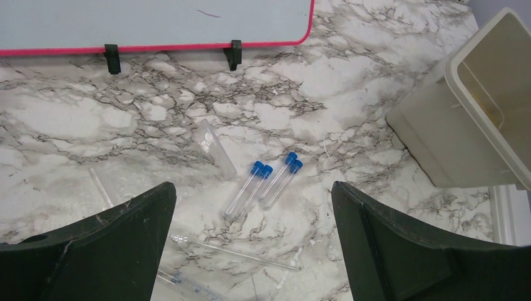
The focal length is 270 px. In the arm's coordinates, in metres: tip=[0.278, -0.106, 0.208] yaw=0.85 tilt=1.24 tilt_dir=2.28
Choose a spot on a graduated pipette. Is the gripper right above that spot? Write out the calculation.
Graduated pipette: at (182, 282)
Where the gripper would land: (199, 222)
Gap right in the picture ≈ -0.014 m
Gap up in the picture ≈ -0.064 m
Picture right, in the arm's axes = (cos(yaw), sin(yaw)) = (cos(0.85), sin(0.85)) = (0.660, 0.751)
Picture up, in the arm's axes = (-sin(yaw), cos(yaw)) = (-0.751, 0.660)
Move = gap right * picture right + gap up * picture up = -0.014 * (0.660, 0.751) + (-0.064) * (-0.751, 0.660) = (0.039, -0.053) m
New position = tip + move = (0.278, -0.106) + (0.039, -0.053) = (0.317, -0.159) m
Length of the move = sqrt(0.039^2 + (-0.053)^2) = 0.066 m
Lined up (within 0.02 m)? 0.066 >= 0.02, so no
